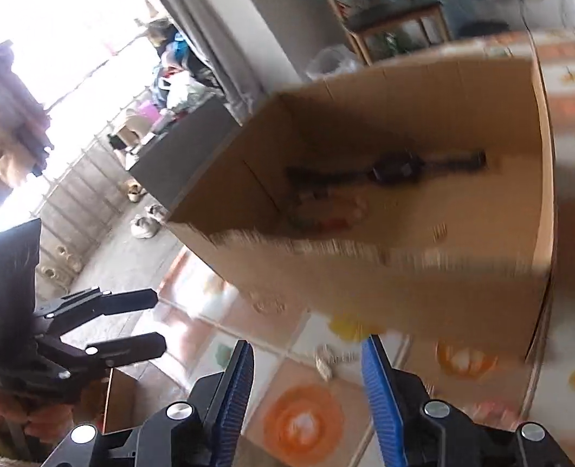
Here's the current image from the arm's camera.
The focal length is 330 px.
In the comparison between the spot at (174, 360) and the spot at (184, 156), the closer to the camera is the spot at (174, 360).
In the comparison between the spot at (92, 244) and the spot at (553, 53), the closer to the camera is the spot at (553, 53).
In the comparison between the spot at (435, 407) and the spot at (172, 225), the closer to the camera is the spot at (435, 407).
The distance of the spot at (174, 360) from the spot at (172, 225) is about 0.161 m.
